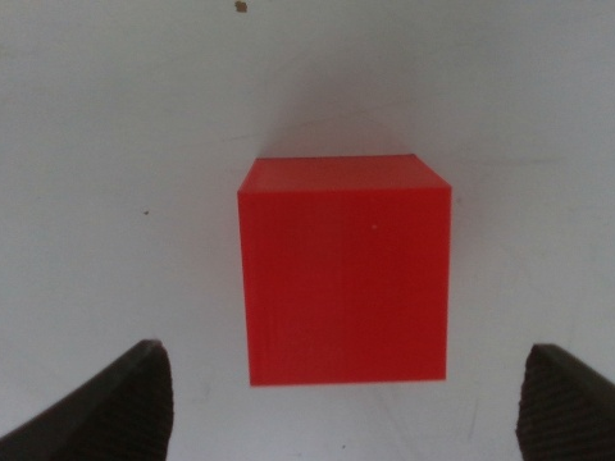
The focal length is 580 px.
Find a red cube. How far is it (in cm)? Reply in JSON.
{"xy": [345, 217], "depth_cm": 12.4}
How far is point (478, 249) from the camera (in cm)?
18.3
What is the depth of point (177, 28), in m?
0.164
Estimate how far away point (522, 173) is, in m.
0.177
